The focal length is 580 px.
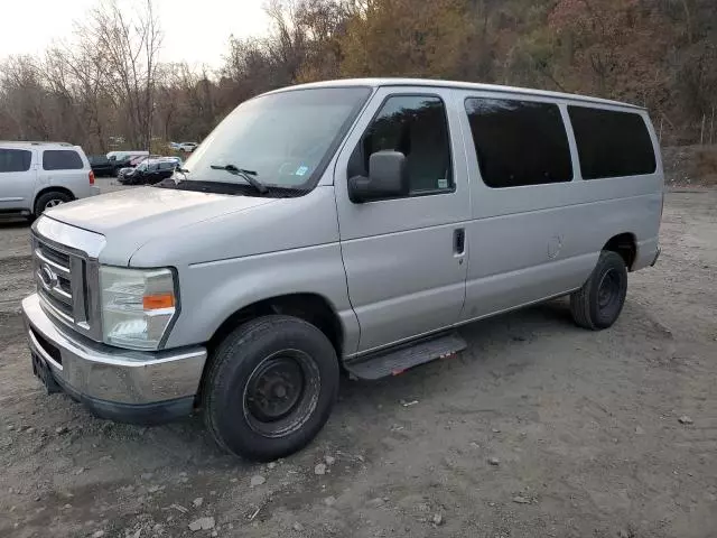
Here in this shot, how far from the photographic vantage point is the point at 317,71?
40344 mm

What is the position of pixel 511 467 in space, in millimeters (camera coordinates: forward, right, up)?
(3354, 877, -1141)

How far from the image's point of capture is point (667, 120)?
1022 inches

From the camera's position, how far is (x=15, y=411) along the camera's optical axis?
392 centimetres

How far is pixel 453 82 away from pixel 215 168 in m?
1.78

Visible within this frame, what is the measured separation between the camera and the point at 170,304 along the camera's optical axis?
110 inches

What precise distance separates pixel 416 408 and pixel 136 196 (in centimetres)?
232

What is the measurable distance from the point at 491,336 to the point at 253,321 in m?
2.89

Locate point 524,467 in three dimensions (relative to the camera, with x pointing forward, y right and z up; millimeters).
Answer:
(3354, 954, -1141)

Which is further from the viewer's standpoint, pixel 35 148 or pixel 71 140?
pixel 71 140

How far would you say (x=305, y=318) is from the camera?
11.9 feet

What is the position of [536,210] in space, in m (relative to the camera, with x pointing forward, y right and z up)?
(4.58, 1.39, 0.46)

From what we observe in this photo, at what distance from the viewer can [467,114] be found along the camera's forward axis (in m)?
4.12

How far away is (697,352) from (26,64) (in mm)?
54701

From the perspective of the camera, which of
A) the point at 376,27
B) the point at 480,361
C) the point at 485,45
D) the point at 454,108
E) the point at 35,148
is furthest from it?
the point at 485,45

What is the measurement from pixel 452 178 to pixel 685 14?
29824 mm

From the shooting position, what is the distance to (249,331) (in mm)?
3123

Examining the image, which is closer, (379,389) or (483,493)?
(483,493)

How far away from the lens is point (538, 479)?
10.6 feet

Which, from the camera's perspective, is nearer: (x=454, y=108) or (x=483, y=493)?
(x=483, y=493)

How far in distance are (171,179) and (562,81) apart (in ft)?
101

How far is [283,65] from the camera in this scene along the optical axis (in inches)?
2141

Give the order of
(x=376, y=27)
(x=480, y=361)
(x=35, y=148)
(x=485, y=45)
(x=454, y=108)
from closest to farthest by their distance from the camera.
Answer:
(x=454, y=108) → (x=480, y=361) → (x=35, y=148) → (x=376, y=27) → (x=485, y=45)
